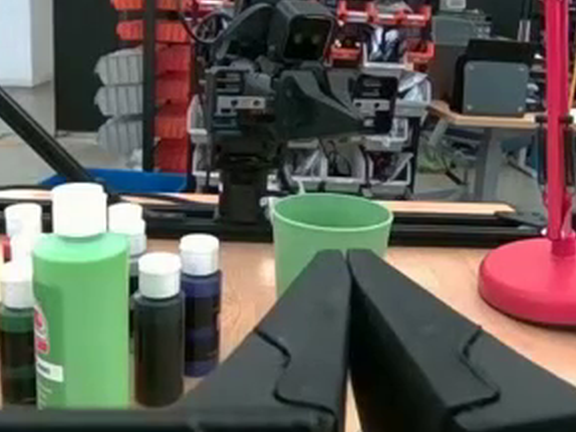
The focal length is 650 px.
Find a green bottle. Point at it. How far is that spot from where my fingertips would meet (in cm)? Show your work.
Where the fingertips would meet: at (340, 276), depth ≈ 10.9 cm
Green bottle: at (81, 254), depth ≈ 32.5 cm
Ahead = object depth − fingertip depth = 32.5 − 10.9 = 21.6 cm
Right of the fingertips ≈ -10.9 cm
Down from the fingertips ≈ 2.6 cm
Total distance = √(ahead² + right² + down²) = √(21.6² + (-10.9)² + 2.6²) = 24.3 cm
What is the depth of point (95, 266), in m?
0.325
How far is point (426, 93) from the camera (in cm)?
227.6
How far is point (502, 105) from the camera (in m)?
2.247
